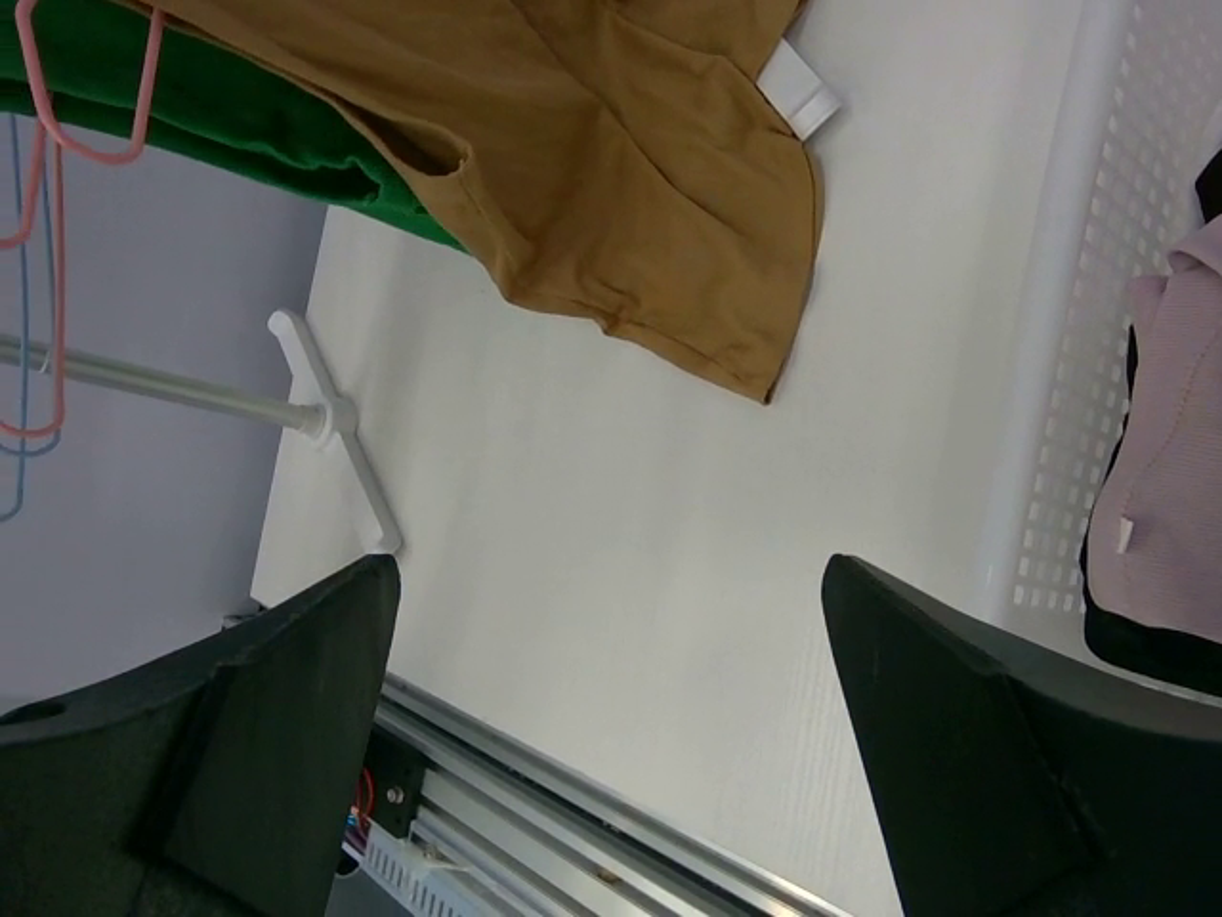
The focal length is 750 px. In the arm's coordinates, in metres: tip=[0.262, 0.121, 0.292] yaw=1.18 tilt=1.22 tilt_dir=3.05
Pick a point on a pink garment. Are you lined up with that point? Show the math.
Pink garment: pixel (1156, 524)
Going straight down, the gripper lands at: (985, 610)
Error right in the picture ≈ 0.080 m
Error up in the picture ≈ 0.021 m
Picture right, in the arm's axes = (cos(yaw), sin(yaw)) = (cos(1.18), sin(1.18)) = (0.381, 0.925)
Picture up, in the arm's axes = (-sin(yaw), cos(yaw)) = (-0.925, 0.381)
Move = error right × picture right + error up × picture up = 0.080 × (0.381, 0.925) + 0.021 × (-0.925, 0.381) = (0.011, 0.082) m
Goal = tip + move = (0.262, 0.121) + (0.011, 0.082) = (0.273, 0.203) m
Distance to move = √(0.011² + 0.082²) = 0.083 m
Lined up (within 0.02 m)? 0.083 ≥ 0.02, so no
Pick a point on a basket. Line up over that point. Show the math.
Basket: pixel (1138, 123)
Going straight down, the gripper lands at: (985, 610)
Error right in the picture ≈ 0.097 m
Error up in the picture ≈ 0.175 m
Picture right, in the arm's axes = (cos(yaw), sin(yaw)) = (cos(1.18), sin(1.18)) = (0.381, 0.925)
Picture up, in the arm's axes = (-sin(yaw), cos(yaw)) = (-0.925, 0.381)
Move = error right × picture right + error up × picture up = 0.097 × (0.381, 0.925) + 0.175 × (-0.925, 0.381) = (-0.125, 0.156) m
Goal = tip + move = (0.262, 0.121) + (-0.125, 0.156) = (0.137, 0.277) m
Distance to move = √((-0.125)² + 0.156²) = 0.200 m
Lined up before moving (within 0.02 m)? 0.200 ≥ 0.02, so no
